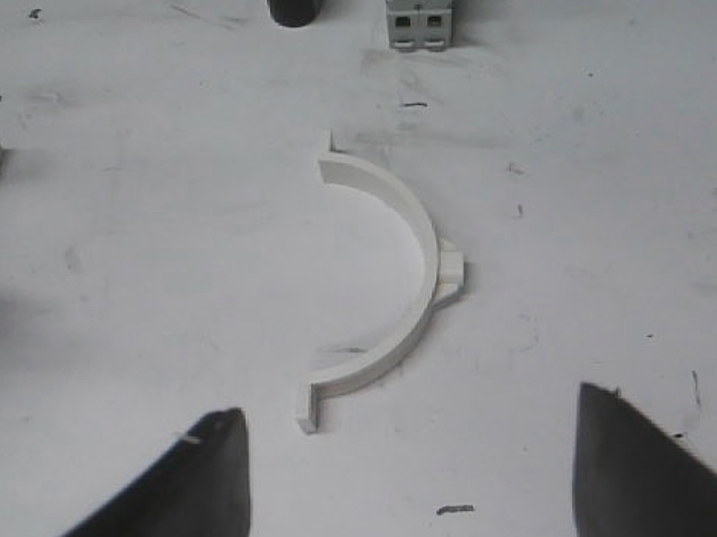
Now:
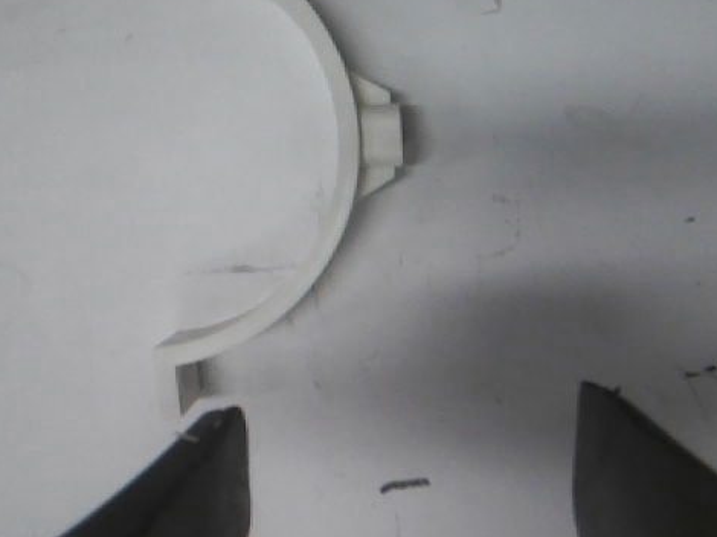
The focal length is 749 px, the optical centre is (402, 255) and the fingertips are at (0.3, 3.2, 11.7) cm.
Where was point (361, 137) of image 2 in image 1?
[439, 266]
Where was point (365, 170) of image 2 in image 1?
[439, 283]
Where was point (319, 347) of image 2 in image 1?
[400, 403]
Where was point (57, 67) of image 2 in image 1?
[262, 235]
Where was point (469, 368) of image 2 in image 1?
[503, 424]
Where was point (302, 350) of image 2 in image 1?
[388, 405]
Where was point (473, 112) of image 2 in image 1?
[507, 267]
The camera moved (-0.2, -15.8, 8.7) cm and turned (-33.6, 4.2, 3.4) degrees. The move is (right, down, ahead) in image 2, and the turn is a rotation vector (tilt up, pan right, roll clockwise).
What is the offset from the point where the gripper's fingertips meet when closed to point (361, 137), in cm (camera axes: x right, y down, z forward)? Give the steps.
Same point in image 1: (439, 266)
Lens distortion: small
With the camera's turn undone = (439, 266) rotated by (33.6, -4.2, -3.4) degrees = (370, -228)
Disparity in y = -228 - 137 = -365 px
Pixels from centre = -228 - 255 = -483 px
Depth = (focal length * move down - pixels from centre * move ahead) / disparity = (749 * (-15.8) - (-483) * 8.7) / (-365) = (-11834.2 - (-4202.1)) / (-365) = -7632.1 / (-365) = 20.9 cm
Right of the camera = (x - centre x) * depth / focal length = (361 - 402) * 20.9 / 749 = -1.1 cm
Down from the camera = (y - centre y) * depth / focal length = (137 - 255) * 20.9 / 749 = -3.3 cm
From the fingertips = (right, down, depth) - fingertips = (-1.1, -3.3, 20.9) - (0.3, 3.2, 11.7) = (-1.4, -6.5, 9.2) cm
Would the fingertips close on that exact spot? no
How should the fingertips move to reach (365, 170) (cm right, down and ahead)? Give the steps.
Same point in image 1: (439, 283)
Lens distortion: small
With the camera's turn undone = (439, 283) rotated by (33.6, -4.2, -3.4) degrees = (371, -204)
Disparity in y = -204 - 170 = -374 px
Pixels from centre = -204 - 255 = -459 px
Depth = (focal length * move down - pixels from centre * move ahead) / disparity = (749 * (-15.8) - (-459) * 8.7) / (-374) = (-11834.2 - (-3993.3)) / (-374) = -7840.9 / (-374) = 21.0 cm
Right of the camera = (x - centre x) * depth / focal length = (365 - 402) * 21.0 / 749 = -1.0 cm
Down from the camera = (y - centre y) * depth / focal length = (170 - 255) * 21.0 / 749 = -2.4 cm
From the fingertips = (right, down, depth) - fingertips = (-1.0, -2.4, 21.0) - (0.3, 3.2, 11.7) = (-1.3, -5.6, 9.3) cm
Would the fingertips close on that exact spot? no
